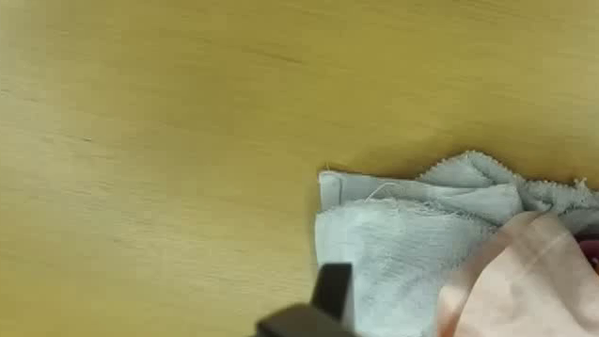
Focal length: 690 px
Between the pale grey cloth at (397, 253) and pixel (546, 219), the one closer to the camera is pixel (546, 219).
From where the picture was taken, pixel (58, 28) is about 50.4 centimetres away.
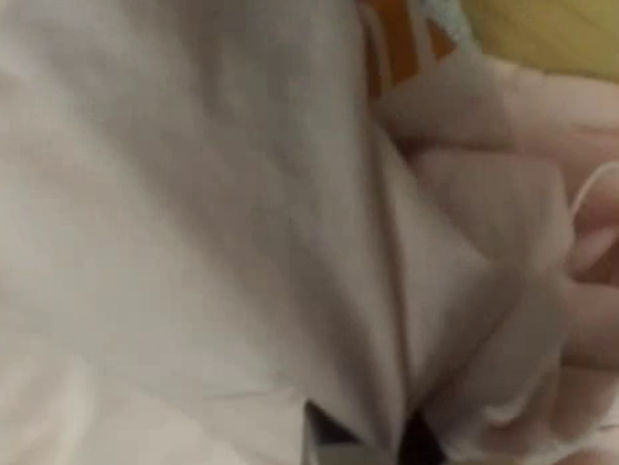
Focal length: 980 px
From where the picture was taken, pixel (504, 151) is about 27.1 centimetres away.
